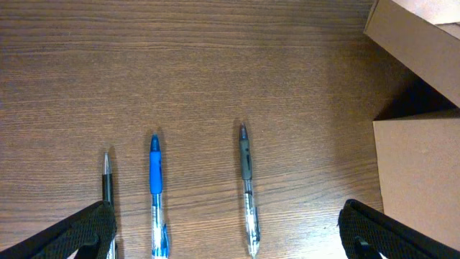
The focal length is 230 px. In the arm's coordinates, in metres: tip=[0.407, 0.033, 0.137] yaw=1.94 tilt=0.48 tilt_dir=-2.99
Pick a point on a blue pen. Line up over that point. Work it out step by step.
Blue pen: pixel (160, 242)
Where the gripper would land: (213, 164)
Error right in the picture ≈ -0.051 m
Error up in the picture ≈ -0.078 m
Picture right, in the arm's axes = (cos(yaw), sin(yaw)) = (cos(1.94), sin(1.94)) = (-0.361, 0.933)
Picture up, in the arm's axes = (-sin(yaw), cos(yaw)) = (-0.933, -0.361)
Move = error right * picture right + error up * picture up = -0.051 * (-0.361, 0.933) + (-0.078) * (-0.933, -0.361) = (0.091, -0.019) m
Target = tip + move = (0.407, 0.033) + (0.091, -0.019) = (0.498, 0.014) m
Distance to move = sqrt(0.091^2 + (-0.019)^2) = 0.093 m
Lined up before moving (within 0.02 m)? 0.093 >= 0.02, so no
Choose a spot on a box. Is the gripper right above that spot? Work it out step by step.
Box: pixel (412, 26)
Where the gripper would land: (213, 164)
Error right in the picture ≈ 0.166 m
Error up in the picture ≈ 0.124 m
Picture right, in the arm's axes = (cos(yaw), sin(yaw)) = (cos(1.94), sin(1.94)) = (-0.361, 0.933)
Picture up, in the arm's axes = (-sin(yaw), cos(yaw)) = (-0.933, -0.361)
Move = error right * picture right + error up * picture up = 0.166 * (-0.361, 0.933) + 0.124 * (-0.933, -0.361) = (-0.176, 0.110) m
Target = tip + move = (0.407, 0.033) + (-0.176, 0.110) = (0.231, 0.143) m
Distance to move = sqrt((-0.176)^2 + 0.110^2) = 0.208 m
Lined up (within 0.02 m)? 0.208 >= 0.02, so no
